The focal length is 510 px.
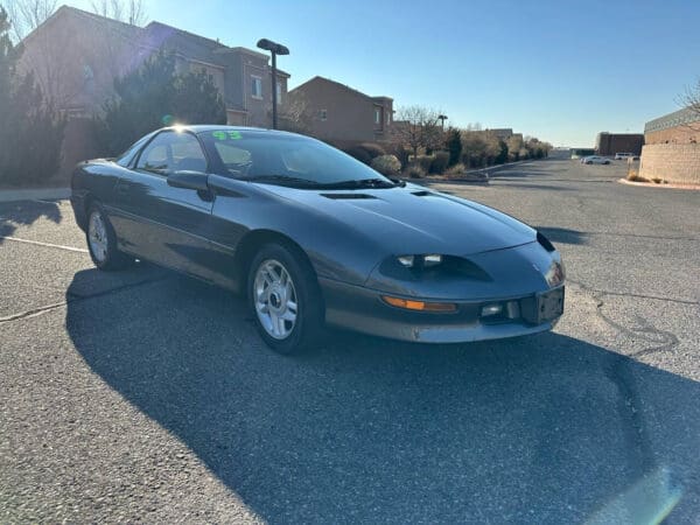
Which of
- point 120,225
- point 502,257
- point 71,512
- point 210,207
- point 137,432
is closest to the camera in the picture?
point 71,512

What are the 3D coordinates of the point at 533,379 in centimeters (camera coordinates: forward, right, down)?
(303, 110, 70)

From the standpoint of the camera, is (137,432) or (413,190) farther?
(413,190)

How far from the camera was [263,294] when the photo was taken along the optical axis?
3361 millimetres

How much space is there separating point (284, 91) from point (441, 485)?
1368 inches

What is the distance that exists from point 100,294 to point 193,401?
2.27 meters

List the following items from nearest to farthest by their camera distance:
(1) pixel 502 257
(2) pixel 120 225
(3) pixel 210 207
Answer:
(1) pixel 502 257 → (3) pixel 210 207 → (2) pixel 120 225

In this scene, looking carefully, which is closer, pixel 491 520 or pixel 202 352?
pixel 491 520

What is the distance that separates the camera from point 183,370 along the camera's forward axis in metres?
3.07

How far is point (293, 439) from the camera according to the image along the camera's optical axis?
240 centimetres

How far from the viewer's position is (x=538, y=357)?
3336mm

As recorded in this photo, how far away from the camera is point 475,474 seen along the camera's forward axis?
2166 mm

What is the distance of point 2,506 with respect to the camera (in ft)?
6.26

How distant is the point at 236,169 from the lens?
3.74 meters

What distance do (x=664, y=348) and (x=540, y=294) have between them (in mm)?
1352

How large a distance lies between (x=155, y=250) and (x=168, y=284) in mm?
695

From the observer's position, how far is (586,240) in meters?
7.65

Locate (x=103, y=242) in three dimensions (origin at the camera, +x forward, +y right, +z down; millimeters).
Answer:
(5074, -2477, -205)

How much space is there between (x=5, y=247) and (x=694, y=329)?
7439 millimetres

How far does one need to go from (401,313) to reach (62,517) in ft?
5.59

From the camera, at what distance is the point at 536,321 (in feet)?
9.38

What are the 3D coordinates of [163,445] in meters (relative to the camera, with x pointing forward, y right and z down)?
(2.32, -0.85, 0.84)

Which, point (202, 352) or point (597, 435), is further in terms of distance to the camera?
point (202, 352)
